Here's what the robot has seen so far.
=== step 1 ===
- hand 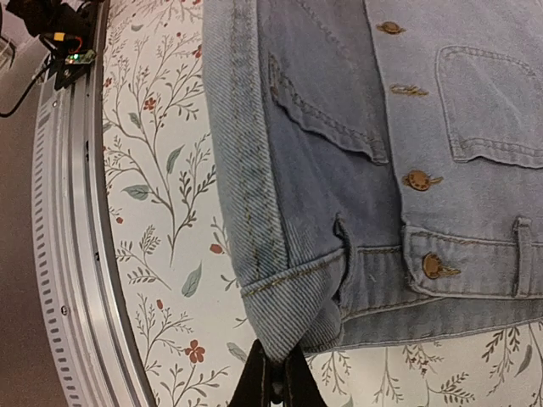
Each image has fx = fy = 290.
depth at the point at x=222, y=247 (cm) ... 21.7
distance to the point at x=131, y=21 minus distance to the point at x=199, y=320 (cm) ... 11.1
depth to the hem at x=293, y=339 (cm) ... 8.0
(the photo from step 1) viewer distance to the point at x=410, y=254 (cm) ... 16.8
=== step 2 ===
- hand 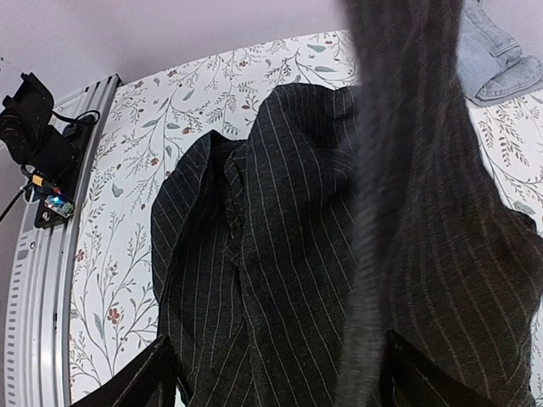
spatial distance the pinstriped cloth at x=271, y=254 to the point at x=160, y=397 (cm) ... 13.9
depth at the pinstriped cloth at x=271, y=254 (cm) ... 20.8
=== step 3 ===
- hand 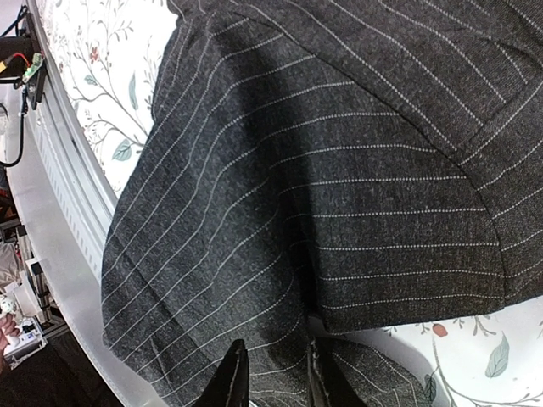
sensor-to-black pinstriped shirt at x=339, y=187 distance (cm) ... 9.9
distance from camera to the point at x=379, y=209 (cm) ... 9.3
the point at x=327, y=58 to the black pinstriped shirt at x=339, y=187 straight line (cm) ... 4.4
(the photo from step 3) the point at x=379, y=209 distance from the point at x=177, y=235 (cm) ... 9.4
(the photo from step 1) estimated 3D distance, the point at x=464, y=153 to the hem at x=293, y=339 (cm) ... 18.4
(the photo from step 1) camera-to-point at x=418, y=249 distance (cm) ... 16.9
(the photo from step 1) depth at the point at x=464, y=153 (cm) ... 18.0
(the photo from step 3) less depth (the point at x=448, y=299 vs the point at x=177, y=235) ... point at x=448, y=299
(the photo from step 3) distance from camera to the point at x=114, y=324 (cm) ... 14.8
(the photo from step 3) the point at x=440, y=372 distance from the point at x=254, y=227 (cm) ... 11.2
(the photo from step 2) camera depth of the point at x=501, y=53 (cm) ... 29.9
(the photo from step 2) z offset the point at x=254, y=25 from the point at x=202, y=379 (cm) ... 23.3
